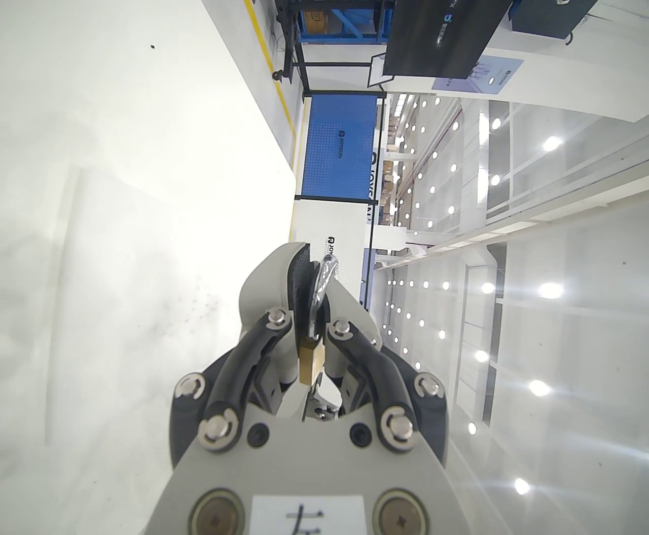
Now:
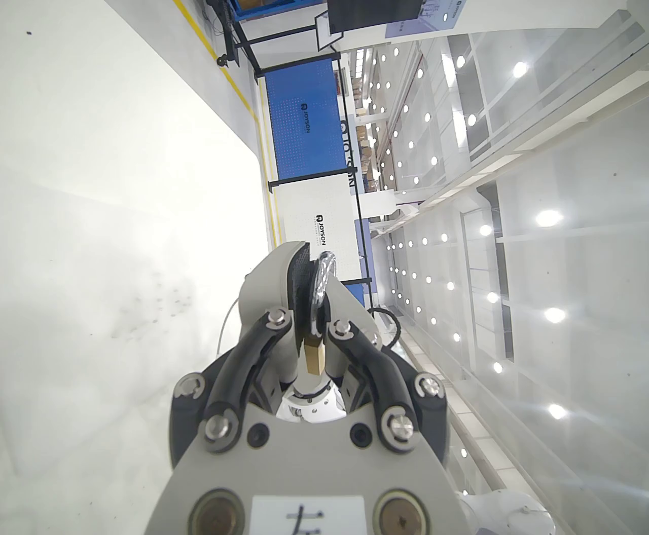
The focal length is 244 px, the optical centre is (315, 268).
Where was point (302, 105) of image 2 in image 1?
[340, 132]
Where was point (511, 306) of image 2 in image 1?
[498, 369]
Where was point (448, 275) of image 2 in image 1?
[442, 323]
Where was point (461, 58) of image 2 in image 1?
[498, 120]
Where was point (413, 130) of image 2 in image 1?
[437, 177]
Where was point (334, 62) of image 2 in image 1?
[379, 99]
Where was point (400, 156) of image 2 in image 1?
[419, 198]
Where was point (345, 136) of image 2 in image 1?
[372, 167]
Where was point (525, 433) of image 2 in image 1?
[486, 500]
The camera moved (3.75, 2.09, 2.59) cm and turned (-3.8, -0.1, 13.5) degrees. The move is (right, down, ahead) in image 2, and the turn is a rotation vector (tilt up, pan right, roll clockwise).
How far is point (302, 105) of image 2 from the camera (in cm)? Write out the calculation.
Same point in image 1: (340, 132)
Lens distortion: small
With the camera's turn undone = (340, 132) rotated by (3.8, 0.1, -13.5) degrees = (306, 108)
Parallax in x = 306 - 302 = 4 px, too small to triangulate
Estimated depth: about 289.9 cm
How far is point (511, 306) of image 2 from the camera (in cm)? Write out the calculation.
Same point in image 1: (498, 369)
Lens distortion: too large to triangulate
Estimated depth: about 389.8 cm
